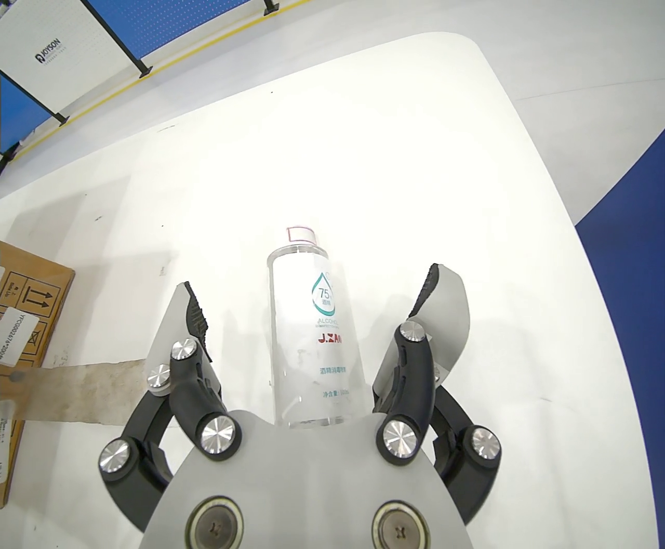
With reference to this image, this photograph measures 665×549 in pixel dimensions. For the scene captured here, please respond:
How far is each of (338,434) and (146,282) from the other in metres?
0.230

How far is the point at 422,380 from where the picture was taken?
0.071 m

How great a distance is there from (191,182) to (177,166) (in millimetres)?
41

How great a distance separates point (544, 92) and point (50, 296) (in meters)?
1.567

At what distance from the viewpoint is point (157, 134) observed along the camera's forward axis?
33.0 cm

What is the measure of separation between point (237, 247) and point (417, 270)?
14.0cm

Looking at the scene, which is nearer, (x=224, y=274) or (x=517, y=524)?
(x=517, y=524)

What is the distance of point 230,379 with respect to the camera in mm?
163

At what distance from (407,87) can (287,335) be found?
0.786 feet

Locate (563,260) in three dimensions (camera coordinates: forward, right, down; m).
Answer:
(0.128, 0.138, -0.004)

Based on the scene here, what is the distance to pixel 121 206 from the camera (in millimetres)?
290

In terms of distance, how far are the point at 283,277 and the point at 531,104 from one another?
1.351 metres

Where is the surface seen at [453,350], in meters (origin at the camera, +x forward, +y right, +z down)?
(0.082, 0.046, 0.028)

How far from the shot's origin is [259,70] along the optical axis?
163.1cm

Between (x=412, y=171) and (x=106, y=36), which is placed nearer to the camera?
(x=412, y=171)

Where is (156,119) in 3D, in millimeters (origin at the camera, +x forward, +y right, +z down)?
(1850, -1211, -1134)

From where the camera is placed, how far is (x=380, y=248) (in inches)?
6.55

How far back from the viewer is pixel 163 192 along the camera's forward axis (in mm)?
272

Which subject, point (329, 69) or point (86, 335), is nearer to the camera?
point (86, 335)

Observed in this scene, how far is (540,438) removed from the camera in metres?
0.104

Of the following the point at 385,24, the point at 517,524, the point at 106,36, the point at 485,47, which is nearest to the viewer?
the point at 517,524

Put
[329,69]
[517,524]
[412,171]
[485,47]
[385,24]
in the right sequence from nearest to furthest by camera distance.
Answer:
[517,524] → [412,171] → [329,69] → [485,47] → [385,24]

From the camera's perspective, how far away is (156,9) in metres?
1.919
